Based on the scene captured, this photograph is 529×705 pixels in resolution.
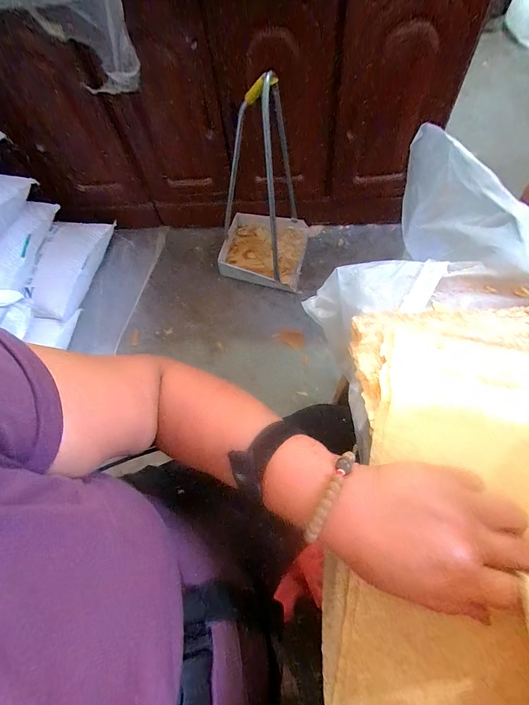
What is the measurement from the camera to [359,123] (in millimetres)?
846

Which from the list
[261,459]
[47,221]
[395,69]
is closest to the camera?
[261,459]

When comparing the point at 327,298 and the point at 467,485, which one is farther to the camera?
the point at 327,298

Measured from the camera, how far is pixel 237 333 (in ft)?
3.292

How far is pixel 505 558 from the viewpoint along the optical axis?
0.202m

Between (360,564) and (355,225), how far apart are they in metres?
1.174

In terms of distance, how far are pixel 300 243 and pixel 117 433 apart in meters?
1.048

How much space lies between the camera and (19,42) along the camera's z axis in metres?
0.585

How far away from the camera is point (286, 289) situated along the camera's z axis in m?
1.042

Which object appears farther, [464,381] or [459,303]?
[459,303]

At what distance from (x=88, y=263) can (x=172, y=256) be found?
0.299m

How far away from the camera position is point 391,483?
0.230 meters

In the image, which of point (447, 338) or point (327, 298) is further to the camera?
point (327, 298)

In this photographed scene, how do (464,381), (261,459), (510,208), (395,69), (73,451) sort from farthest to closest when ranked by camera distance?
(395,69) > (510,208) > (464,381) > (261,459) > (73,451)

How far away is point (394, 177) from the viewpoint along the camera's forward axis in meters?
1.017

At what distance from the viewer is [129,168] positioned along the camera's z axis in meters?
0.932

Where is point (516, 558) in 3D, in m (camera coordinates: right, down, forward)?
(0.168, 0.137, 0.204)

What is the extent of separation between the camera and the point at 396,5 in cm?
60.0

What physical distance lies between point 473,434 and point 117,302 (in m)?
1.127

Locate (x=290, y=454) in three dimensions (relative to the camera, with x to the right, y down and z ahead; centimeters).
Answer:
(2.1, 8.3, 24.8)

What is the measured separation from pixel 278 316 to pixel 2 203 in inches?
33.00

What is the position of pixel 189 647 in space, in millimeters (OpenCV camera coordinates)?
(-57, 227, 234)

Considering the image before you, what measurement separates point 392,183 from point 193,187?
66.7 cm
